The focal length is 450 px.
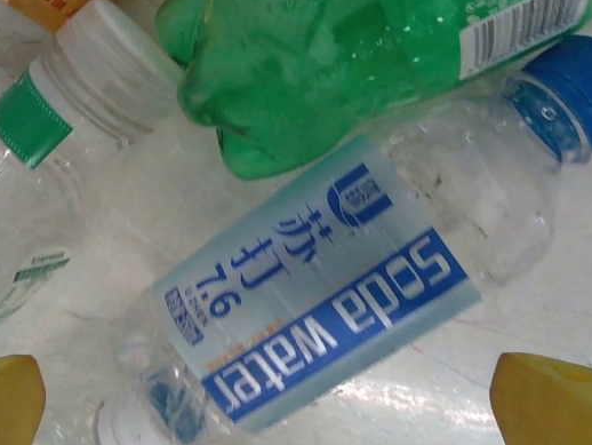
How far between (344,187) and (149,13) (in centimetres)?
10.6

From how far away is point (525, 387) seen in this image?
87 mm

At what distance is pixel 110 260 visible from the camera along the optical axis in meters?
0.179

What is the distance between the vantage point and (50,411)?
194mm

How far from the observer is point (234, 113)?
11.9 centimetres

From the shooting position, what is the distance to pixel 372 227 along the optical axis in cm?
11.4

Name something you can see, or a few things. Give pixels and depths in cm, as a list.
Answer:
- green bottle [360,37]: 10.9 cm

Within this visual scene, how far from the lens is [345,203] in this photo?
0.115 meters

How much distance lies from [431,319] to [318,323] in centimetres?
2.9

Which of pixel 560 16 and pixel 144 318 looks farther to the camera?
pixel 144 318

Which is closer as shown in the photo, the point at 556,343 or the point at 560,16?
the point at 560,16

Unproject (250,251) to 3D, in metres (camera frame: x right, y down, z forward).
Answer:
(-0.012, 0.008, 0.120)

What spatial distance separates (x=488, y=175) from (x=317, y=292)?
5.3 cm

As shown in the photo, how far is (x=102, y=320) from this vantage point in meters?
0.184

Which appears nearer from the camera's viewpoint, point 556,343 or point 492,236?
point 492,236

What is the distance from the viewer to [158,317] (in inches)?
4.94

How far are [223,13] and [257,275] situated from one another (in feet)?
0.225

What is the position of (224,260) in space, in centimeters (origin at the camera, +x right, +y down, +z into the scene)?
(-2.0, 1.0, 12.2)
